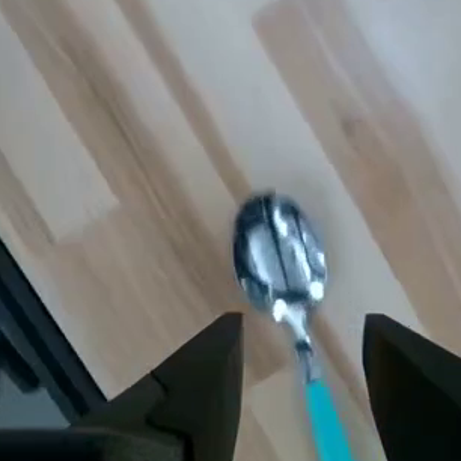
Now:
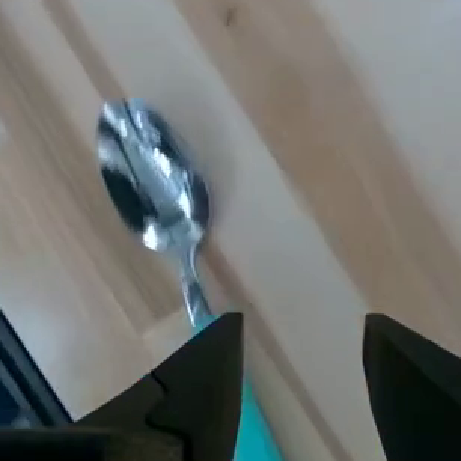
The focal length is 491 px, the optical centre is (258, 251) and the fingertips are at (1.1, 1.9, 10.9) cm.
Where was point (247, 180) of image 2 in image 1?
[355, 260]
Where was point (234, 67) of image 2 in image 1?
[349, 167]
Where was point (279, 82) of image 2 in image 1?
[386, 184]
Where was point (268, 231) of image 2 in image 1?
[370, 304]
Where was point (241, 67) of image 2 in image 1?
[356, 168]
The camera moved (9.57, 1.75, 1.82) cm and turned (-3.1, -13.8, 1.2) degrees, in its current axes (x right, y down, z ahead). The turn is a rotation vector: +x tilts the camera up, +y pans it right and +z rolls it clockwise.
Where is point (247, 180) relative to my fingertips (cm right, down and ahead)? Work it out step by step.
Same point in image 1: (355, 260)
Lens distortion: small
Corrected for the turn = (355, 260) rotated by (3.1, 13.8, -1.2) degrees = (487, 229)
Shift in x = 487 − 247 = 240 px
Pixels from centre = 487 − 258 = 229 px
Depth = (focal length × move right − pixels from centre × move ahead) / shift = (491 × 9.57 − 229 × 1.82) / 240 = (4698.87 − 416.78) / 240 = 4282.09 / 240 = 17.8 cm
Right of the camera = (x − centre x) × depth / focal length = (247 − 258) × 17.8 / 491 = -0.4 cm
Down from the camera = (y − centre y) × depth / focal length = (180 − 251) × 17.8 / 491 = -2.6 cm
Offset = (right, down, depth) − fingertips = (-0.4, -2.6, 17.8) − (1.1, 1.9, 10.9) = (-1.5, -4.5, 6.9) cm
If I closed now, would that point be between the fingertips? no
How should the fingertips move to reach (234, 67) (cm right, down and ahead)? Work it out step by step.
Same point in image 1: (349, 167)
Lens distortion: small
Corrected for the turn = (349, 167) rotated by (3.1, 13.8, -1.2) degrees = (479, 128)
Shift in x = 479 − 234 = 245 px
Pixels from centre = 479 − 258 = 221 px
Depth = (focal length × move right − pixels from centre × move ahead) / shift = (491 × 9.57 − 221 × 1.82) / 245 = (4698.87 − 402.22) / 245 = 4296.65 / 245 = 17.5 cm
Right of the camera = (x − centre x) × depth / focal length = (234 − 258) × 17.5 / 491 = -0.9 cm
Down from the camera = (y − centre y) × depth / focal length = (67 − 251) × 17.5 / 491 = -6.6 cm
Offset = (right, down, depth) − fingertips = (-0.9, -6.6, 17.5) − (1.1, 1.9, 10.9) = (-2.0, -8.5, 6.6) cm
If I closed now, would that point be between the fingertips? no
